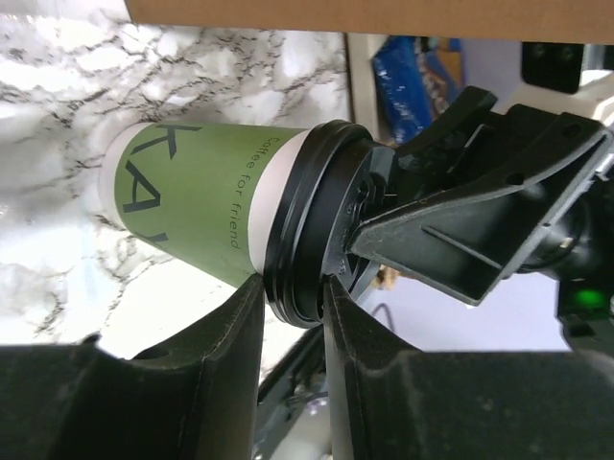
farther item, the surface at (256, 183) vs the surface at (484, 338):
the surface at (484, 338)
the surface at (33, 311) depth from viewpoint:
16.7 centimetres
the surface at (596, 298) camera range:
25.1 centimetres
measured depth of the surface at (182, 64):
20.5 centimetres
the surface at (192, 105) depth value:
22.0 centimetres
